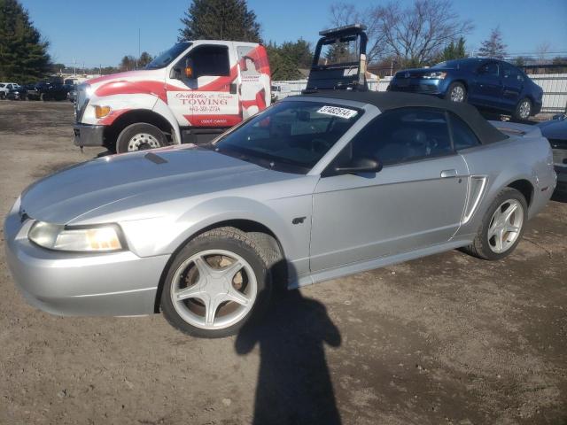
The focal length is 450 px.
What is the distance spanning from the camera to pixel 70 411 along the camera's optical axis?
2.23 m

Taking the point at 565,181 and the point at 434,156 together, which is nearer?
the point at 434,156

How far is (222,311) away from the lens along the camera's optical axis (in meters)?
2.99

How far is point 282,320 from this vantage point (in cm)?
315

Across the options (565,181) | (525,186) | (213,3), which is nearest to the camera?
(525,186)

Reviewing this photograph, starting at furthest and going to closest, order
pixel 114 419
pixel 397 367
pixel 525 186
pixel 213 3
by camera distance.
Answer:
pixel 213 3
pixel 525 186
pixel 397 367
pixel 114 419

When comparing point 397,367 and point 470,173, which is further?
point 470,173

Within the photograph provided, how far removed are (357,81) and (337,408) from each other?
20.9 feet

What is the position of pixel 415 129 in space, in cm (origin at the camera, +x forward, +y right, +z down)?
(376, 110, -69)

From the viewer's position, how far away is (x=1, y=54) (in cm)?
4684

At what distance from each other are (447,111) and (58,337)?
3.51 metres

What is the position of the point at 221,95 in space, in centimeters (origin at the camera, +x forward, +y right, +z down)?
(768, -104, -199)

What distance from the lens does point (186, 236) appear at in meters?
2.63

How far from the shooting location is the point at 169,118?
712cm

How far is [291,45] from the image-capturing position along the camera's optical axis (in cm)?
6338

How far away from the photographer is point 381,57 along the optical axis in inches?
1965

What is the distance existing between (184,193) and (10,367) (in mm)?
1363

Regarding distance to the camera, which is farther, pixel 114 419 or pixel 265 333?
pixel 265 333

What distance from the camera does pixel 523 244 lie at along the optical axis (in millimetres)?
4883

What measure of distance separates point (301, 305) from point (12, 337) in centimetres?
190

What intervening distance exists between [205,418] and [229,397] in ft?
0.62

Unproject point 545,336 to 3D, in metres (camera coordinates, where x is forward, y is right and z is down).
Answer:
(3.09, 1.79, 0.85)

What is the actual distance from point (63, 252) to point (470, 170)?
315 cm
